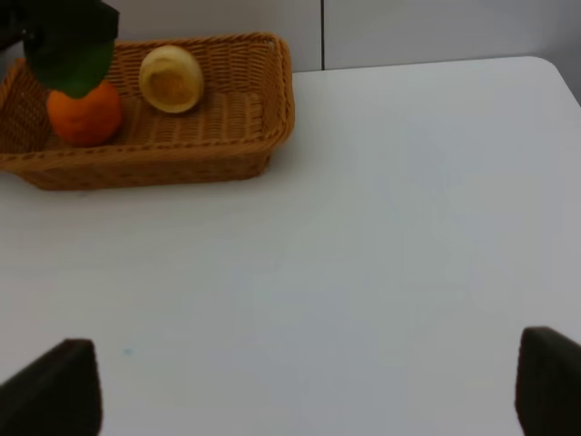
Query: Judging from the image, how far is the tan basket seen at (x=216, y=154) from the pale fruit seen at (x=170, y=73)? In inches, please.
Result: 5.5 inches
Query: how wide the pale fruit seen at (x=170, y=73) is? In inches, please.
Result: 2.6 inches
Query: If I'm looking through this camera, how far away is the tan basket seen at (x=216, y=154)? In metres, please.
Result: 0.479 metres
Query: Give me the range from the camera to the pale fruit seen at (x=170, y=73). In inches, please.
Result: 22.3 inches
